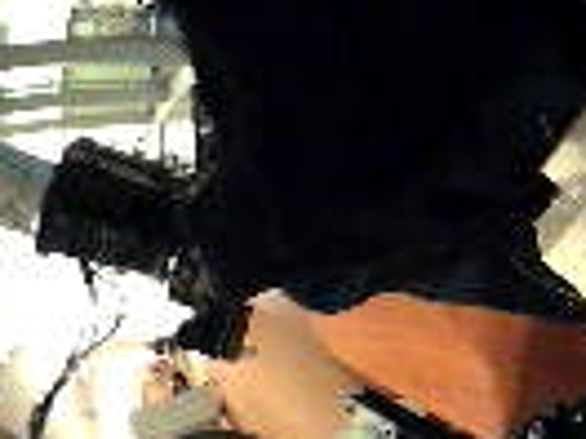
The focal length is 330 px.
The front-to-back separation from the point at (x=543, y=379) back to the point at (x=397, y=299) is 0.155 m.
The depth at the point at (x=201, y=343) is 0.329 m.
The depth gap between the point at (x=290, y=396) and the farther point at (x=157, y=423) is 2.509 m.
